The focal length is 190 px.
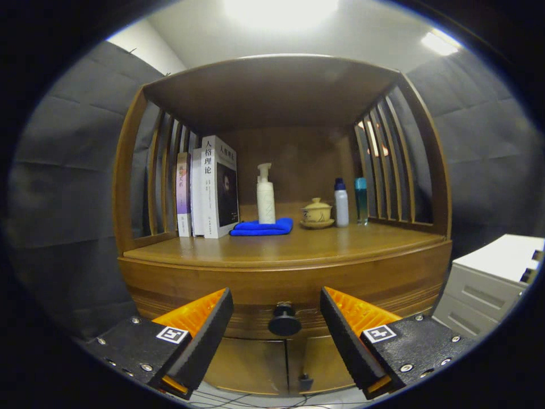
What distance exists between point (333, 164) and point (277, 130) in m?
0.217

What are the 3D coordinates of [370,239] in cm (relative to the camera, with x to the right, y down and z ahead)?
(15.9, 6.3, 26.6)

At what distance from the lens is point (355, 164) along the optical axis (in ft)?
1.794

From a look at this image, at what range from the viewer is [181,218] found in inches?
15.65

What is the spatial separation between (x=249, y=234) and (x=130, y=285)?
26.9 cm

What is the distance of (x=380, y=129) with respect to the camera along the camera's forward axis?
0.388 metres

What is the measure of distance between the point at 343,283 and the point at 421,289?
5.73 inches

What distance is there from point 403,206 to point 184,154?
52.4 centimetres

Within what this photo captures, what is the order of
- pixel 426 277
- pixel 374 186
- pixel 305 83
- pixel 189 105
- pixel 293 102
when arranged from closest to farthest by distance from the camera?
pixel 426 277
pixel 305 83
pixel 189 105
pixel 293 102
pixel 374 186

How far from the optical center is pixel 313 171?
55.6 centimetres

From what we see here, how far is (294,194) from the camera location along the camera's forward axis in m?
0.557

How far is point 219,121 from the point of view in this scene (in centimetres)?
47.3

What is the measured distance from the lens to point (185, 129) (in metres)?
0.455

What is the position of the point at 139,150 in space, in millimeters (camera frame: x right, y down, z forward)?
(-741, -353, 805)

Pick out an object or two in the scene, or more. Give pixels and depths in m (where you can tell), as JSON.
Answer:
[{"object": "wooden cabinet", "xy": [180, 284], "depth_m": 0.198}, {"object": "little lidded cup", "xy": [317, 212], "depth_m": 0.434}, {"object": "round dark knob", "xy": [284, 322]}, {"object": "countertop", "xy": [305, 247], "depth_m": 0.263}, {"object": "blue cloth", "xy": [262, 228], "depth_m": 0.397}, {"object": "pump bottle", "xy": [265, 196], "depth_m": 0.452}]

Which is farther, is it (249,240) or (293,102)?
(293,102)

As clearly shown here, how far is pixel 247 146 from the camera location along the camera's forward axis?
1.847 feet
